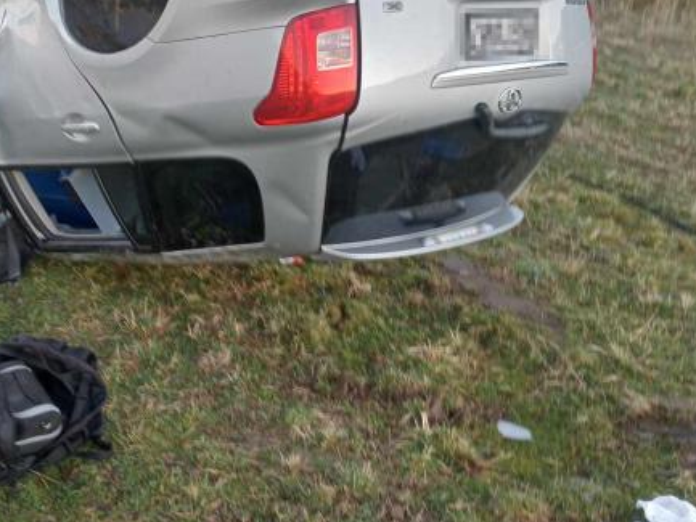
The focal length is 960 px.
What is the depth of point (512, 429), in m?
2.916
